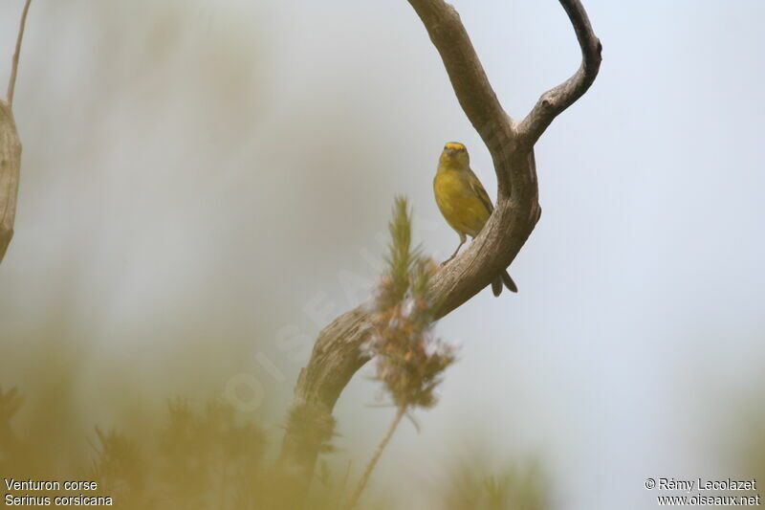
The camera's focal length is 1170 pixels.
### how long the yellow finch in real life
10.8 cm

